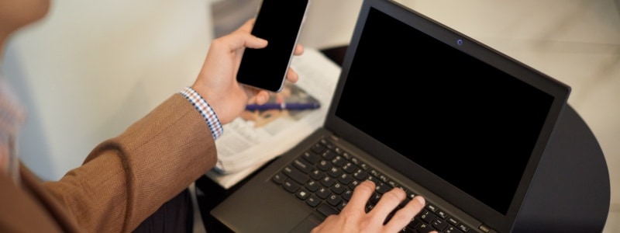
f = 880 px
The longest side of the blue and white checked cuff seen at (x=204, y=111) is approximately 0.08 metres.
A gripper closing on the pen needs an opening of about 0.01 metres.
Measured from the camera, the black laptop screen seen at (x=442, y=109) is 1.12 metres away.
